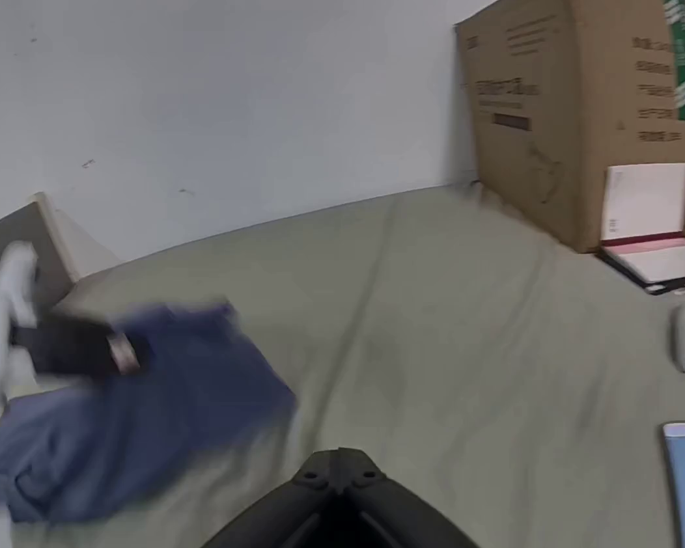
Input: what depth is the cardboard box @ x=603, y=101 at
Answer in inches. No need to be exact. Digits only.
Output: 18
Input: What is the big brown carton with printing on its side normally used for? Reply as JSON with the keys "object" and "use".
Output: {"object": "cardboard box", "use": "packing, storing or shipping goods"}
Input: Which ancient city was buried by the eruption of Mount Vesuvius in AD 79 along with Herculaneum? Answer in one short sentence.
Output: Pompeii was buried along with Herculaneum.
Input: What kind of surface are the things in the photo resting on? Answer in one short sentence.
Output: They are resting on a surface covered with wrinkled greenish-beige fabric.
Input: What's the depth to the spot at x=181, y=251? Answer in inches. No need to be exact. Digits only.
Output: 43
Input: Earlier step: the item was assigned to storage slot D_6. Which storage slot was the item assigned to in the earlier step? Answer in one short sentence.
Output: The item was assigned to storage slot D_6.
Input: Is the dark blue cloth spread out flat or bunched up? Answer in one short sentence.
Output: The dark blue cloth is bunched up.
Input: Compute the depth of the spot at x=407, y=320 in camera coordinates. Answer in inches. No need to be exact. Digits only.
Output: 20
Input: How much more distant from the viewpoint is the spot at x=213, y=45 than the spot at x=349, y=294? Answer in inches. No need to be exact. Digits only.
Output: 12
